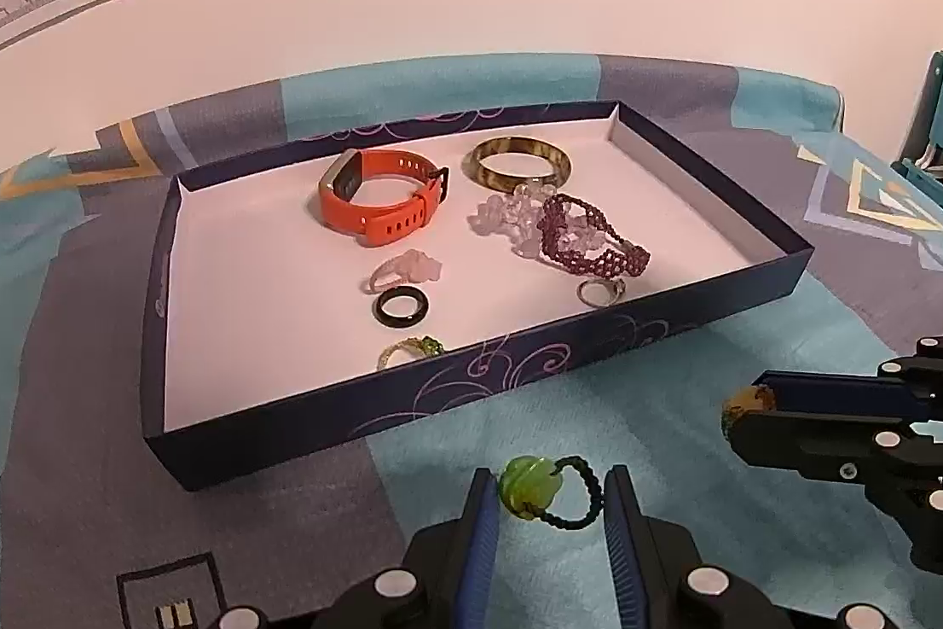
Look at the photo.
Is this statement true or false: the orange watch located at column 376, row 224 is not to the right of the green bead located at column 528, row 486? true
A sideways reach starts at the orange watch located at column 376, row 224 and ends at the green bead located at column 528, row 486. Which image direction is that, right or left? right
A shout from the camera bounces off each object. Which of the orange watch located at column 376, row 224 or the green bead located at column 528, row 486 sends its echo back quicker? the green bead
